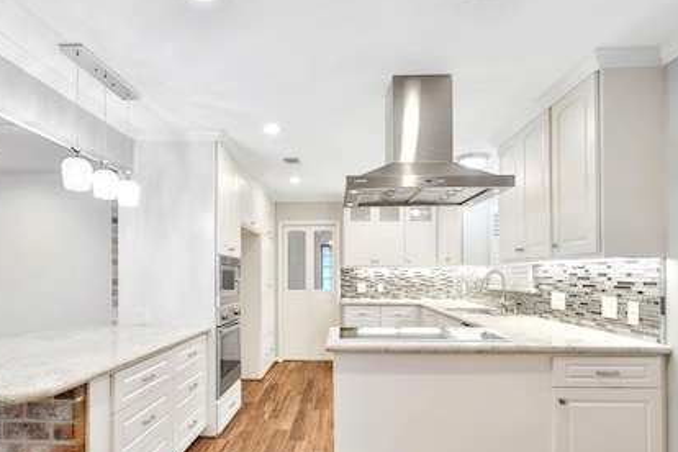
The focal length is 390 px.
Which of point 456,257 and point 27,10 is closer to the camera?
point 27,10

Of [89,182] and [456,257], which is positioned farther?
[456,257]

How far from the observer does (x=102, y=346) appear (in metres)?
2.03

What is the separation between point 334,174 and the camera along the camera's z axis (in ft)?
14.6

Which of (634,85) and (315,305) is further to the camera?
(315,305)

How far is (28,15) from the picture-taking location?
176 cm

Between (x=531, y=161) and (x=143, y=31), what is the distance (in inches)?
98.4

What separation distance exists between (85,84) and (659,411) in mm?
3683

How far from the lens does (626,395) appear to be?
1.98m

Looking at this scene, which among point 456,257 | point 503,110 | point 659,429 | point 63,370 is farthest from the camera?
point 456,257

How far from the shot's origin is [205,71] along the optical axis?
226 centimetres

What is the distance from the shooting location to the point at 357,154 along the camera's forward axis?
12.5 ft

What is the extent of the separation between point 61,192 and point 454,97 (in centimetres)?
269

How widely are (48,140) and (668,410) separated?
12.2 feet

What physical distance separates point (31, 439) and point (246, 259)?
3.51 metres

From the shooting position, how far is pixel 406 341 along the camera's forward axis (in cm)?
212

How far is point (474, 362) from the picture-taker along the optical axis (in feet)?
6.66

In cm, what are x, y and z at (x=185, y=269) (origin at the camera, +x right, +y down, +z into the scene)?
(-124, 36, 300)

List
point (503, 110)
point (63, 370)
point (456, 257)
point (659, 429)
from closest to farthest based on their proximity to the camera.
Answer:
1. point (63, 370)
2. point (659, 429)
3. point (503, 110)
4. point (456, 257)

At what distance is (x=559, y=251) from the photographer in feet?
8.18

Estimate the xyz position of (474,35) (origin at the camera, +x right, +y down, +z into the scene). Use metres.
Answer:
(0.64, -0.89, 2.03)

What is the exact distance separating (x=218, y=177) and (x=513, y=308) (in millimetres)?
3025

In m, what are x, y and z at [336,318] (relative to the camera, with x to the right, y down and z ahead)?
(-0.06, 1.42, 5.65)
